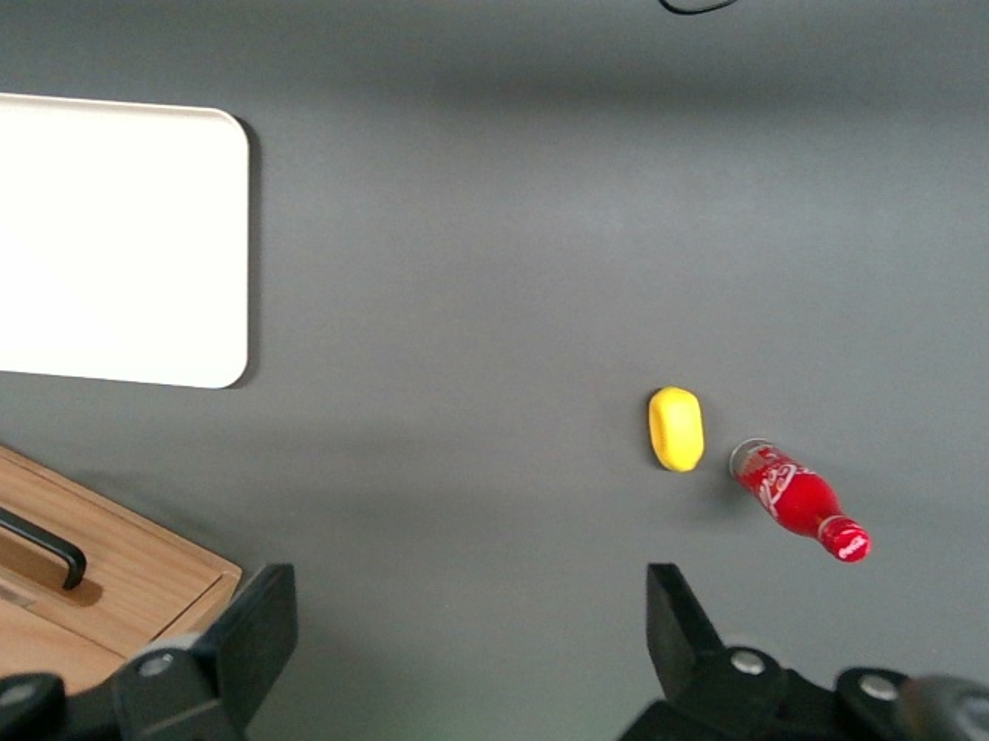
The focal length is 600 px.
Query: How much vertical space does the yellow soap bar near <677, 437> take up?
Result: around 46 mm
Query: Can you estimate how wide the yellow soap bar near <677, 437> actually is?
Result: around 45 mm
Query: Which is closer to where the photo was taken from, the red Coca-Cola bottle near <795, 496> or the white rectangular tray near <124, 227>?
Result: the red Coca-Cola bottle
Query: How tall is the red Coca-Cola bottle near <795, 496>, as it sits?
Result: around 191 mm
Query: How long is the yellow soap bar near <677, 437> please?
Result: around 81 mm
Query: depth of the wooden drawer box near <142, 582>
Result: around 511 mm
